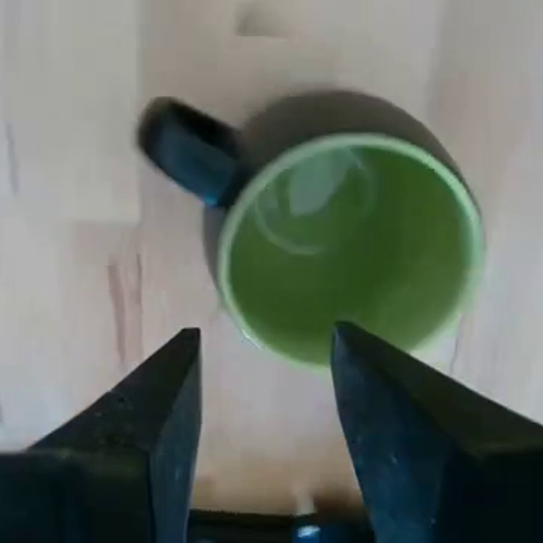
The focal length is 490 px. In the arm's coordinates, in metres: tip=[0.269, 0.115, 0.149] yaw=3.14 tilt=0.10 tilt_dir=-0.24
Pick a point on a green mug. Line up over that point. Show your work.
Green mug: pixel (353, 242)
Where the gripper would land: (267, 210)
Gap right in the image ≈ 0.044 m
Gap up in the image ≈ -0.013 m
Image right, in the arm's axes = (cos(yaw), sin(yaw)) = (cos(3.14), sin(3.14)) = (-1.000, 0.002)
Image up, in the arm's axes = (-sin(yaw), cos(yaw)) = (-0.002, -1.000)
Move = gap right × image right + gap up × image up = 0.044 × (-1.000, 0.002) + (-0.013) × (-0.002, -1.000) = (-0.044, 0.013) m
New position = tip + move = (0.269, 0.115) + (-0.044, 0.013) = (0.225, 0.128) m
Length of the move = √((-0.044)² + 0.013²) = 0.046 m
Lined up to begin with (within 0.02 m)? 0.046 ≥ 0.02, so no
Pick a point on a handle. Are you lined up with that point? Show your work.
Handle: pixel (205, 174)
Where the gripper would land: (267, 210)
Gap right in the image ≈ -0.022 m
Gap up in the image ≈ 0.030 m
Image right, in the arm's axes = (cos(yaw), sin(yaw)) = (cos(3.14), sin(3.14)) = (-1.000, 0.002)
Image up, in the arm's axes = (-sin(yaw), cos(yaw)) = (-0.002, -1.000)
Move = gap right × image right + gap up × image up = -0.022 × (-1.000, 0.002) + 0.030 × (-0.002, -1.000) = (0.022, -0.030) m
New position = tip + move = (0.269, 0.115) + (0.022, -0.030) = (0.291, 0.085) m
Length of the move = √(0.022² + (-0.030)²) = 0.037 m
Lined up (within 0.02 m)? 0.037 ≥ 0.02, so no
